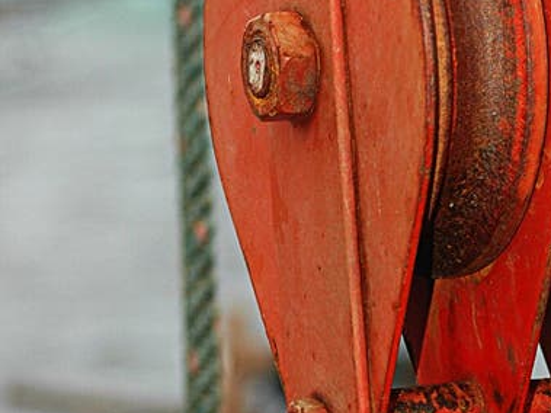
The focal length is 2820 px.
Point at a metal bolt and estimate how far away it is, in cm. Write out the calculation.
Pixel: (279, 66)
Endpoints: (274, 13), (287, 117)
Apparent size = sqrt((287 - 274)^2 + (117 - 13)^2) = 105 px
True size: about 4.1 cm
Depth = focal length * true size / apparent size = 2820 * 4.1 / 105 = 110.1 cm
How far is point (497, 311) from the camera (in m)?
1.111
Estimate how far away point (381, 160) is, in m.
1.075
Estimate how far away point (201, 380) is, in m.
1.395
